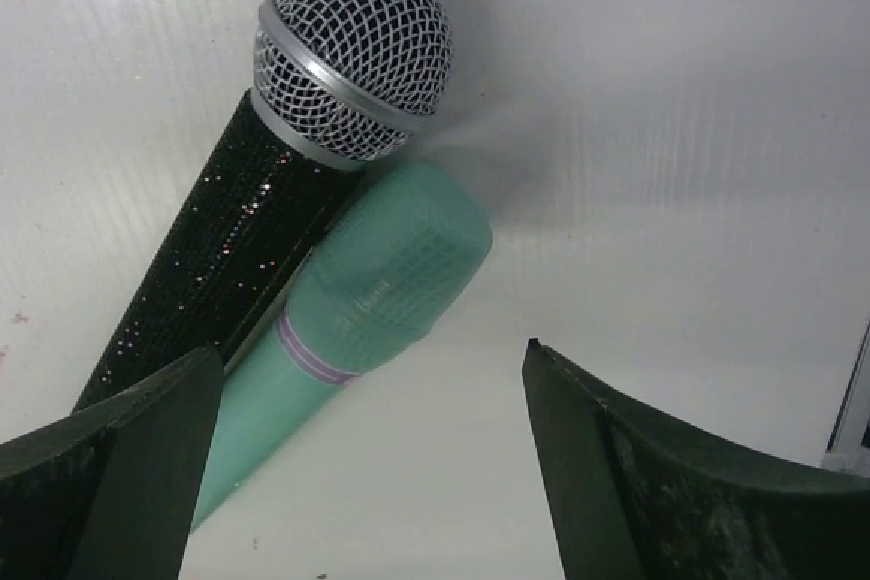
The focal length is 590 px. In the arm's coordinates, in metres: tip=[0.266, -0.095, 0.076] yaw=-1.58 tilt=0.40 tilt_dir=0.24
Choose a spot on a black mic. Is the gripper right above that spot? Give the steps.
Black mic: pixel (353, 36)
Going straight down, the gripper lands at: (382, 311)
Offset right in the picture ≈ -0.004 m
Offset up in the picture ≈ 0.074 m
Picture right, in the arm's axes = (cos(yaw), sin(yaw)) = (cos(-1.58), sin(-1.58)) = (-0.009, -1.000)
Picture up, in the arm's axes = (-sin(yaw), cos(yaw)) = (1.000, -0.009)
Move = offset right * picture right + offset up * picture up = -0.004 * (-0.009, -1.000) + 0.074 * (1.000, -0.009) = (0.074, 0.003) m
New position = tip + move = (0.266, -0.095) + (0.074, 0.003) = (0.340, -0.092) m
Length of the move = sqrt(0.074^2 + 0.003^2) = 0.074 m
Lined up (within 0.02 m)? 0.074 >= 0.02, so no
